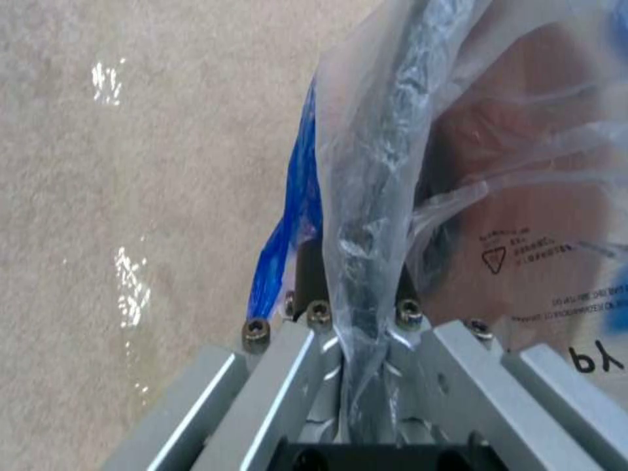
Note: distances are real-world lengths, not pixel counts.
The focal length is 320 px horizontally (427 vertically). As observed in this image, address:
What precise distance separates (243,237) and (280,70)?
181 millimetres

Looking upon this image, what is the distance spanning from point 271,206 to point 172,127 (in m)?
0.154

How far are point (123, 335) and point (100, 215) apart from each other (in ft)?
0.414

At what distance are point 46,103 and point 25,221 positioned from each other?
0.118 metres

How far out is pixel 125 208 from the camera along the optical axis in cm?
42.4

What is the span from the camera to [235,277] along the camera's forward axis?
44.5 cm

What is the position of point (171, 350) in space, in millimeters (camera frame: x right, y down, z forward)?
(-198, 124, 439)

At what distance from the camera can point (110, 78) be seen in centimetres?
41.5

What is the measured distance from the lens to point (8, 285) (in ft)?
1.345

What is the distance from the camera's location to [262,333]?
9.2 centimetres

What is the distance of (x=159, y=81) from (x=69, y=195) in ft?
0.539

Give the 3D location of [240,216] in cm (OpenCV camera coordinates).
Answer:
(-10.2, -1.7, 44.2)

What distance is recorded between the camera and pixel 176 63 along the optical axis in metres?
0.423

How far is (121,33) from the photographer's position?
414mm

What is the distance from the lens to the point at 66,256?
1.370 feet

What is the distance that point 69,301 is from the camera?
16.56 inches

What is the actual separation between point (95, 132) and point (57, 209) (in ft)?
0.297

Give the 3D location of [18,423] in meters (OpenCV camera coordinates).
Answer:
(-0.395, 0.193, 0.420)
